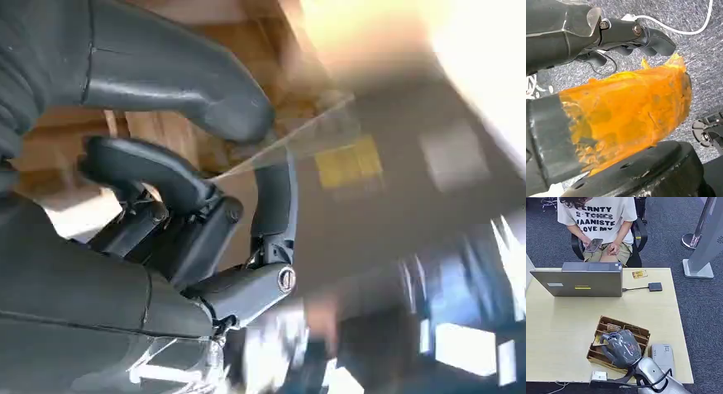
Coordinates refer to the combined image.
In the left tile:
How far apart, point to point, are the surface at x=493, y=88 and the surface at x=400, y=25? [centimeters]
31.2

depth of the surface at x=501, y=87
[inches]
23.3

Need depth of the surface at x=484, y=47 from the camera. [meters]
0.531

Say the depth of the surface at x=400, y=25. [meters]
0.411

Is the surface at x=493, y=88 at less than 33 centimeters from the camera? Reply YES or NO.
NO

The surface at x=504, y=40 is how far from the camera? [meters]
0.534

